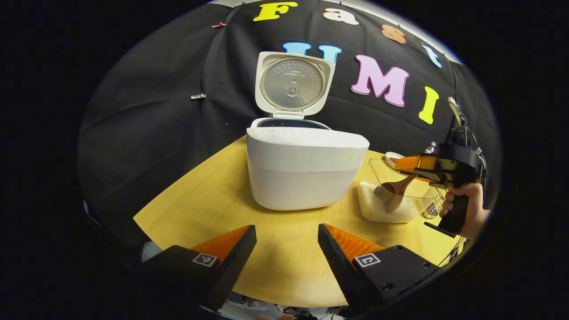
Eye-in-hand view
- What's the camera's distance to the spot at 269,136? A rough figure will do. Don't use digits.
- Eight inches.
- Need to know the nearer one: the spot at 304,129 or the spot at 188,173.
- The spot at 304,129.
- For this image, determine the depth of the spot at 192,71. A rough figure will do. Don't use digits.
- Twenty-one inches.
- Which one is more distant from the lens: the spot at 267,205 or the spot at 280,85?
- The spot at 280,85.
